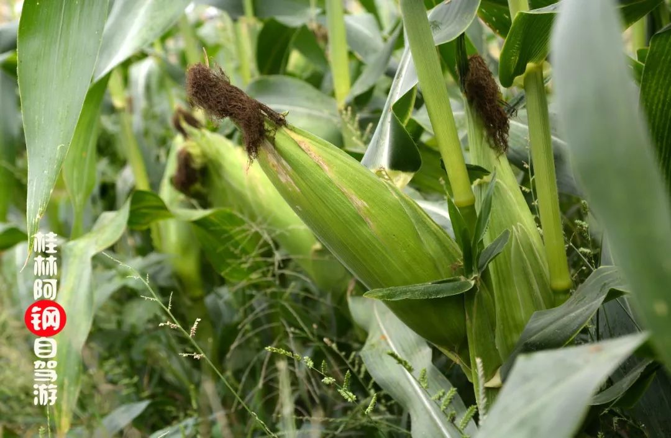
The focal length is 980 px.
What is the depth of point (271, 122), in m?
0.854
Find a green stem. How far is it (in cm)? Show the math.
Position in the image: (546, 178)
Edges: (530, 64), (560, 293)
Size in pixels = √((560 - 530)² + (293 - 64)²) = 231 px
Real size ≈ 20.1 cm
Depth = focal length × real size / size in pixels = 980 × 20.1 / 231 = 85.3 cm
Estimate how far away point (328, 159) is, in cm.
84.9
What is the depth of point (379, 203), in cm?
84.9
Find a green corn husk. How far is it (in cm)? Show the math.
Position in the image: (520, 249)
Edges: (468, 104), (512, 350)
Size in pixels = √((512 - 468)² + (350 - 104)²) = 250 px
Real size ≈ 22.0 cm
Depth = focal length × real size / size in pixels = 980 × 22.0 / 250 = 86.2 cm
